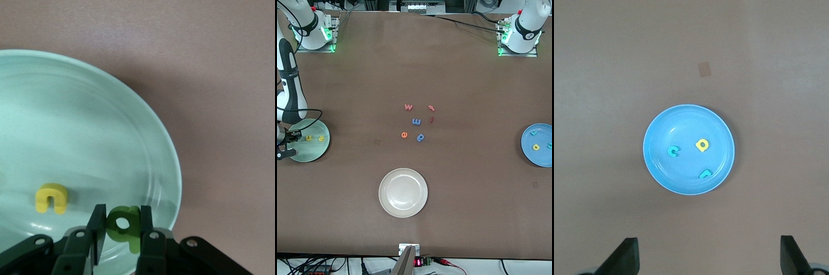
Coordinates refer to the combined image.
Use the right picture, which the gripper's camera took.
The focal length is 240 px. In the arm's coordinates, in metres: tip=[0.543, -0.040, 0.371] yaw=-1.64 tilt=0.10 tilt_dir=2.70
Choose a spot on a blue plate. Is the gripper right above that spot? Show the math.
Blue plate: at (711, 131)
Where the gripper would land: (727, 149)
Offset right in the image ≈ -0.034 m
Offset up in the image ≈ 0.042 m
Image right, in the arm's axes = (cos(yaw), sin(yaw)) = (cos(-1.64), sin(-1.64)) = (-0.069, -0.998)
Image up, in the arm's axes = (-sin(yaw), cos(yaw)) = (0.998, -0.069)
Move = offset right · image right + offset up · image up = -0.034 · (-0.069, -0.998) + 0.042 · (0.998, -0.069) = (0.044, 0.031) m
Target = tip + move = (0.543, -0.040) + (0.044, 0.031) = (0.587, -0.009) m
Length of the move = √(0.044² + 0.031²) = 0.054 m
Lined up (within 0.02 m)? 0.054 ≥ 0.02, so no
